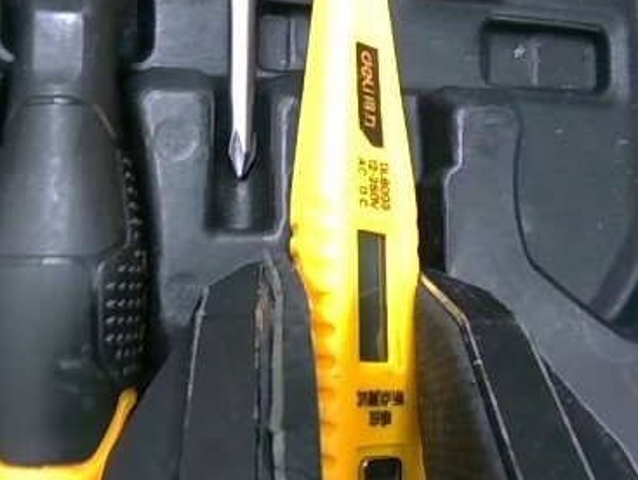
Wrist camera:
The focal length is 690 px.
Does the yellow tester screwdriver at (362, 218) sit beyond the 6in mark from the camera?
No.
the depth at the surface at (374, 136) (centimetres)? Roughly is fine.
The surface at (374, 136) sits about 10cm away.
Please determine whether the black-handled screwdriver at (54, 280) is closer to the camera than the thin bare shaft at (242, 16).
Yes.
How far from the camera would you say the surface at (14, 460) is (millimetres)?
It's 86mm away.
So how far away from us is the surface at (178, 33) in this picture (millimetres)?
109mm from the camera.
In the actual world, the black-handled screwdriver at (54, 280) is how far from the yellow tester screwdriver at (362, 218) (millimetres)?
Just about 41mm.
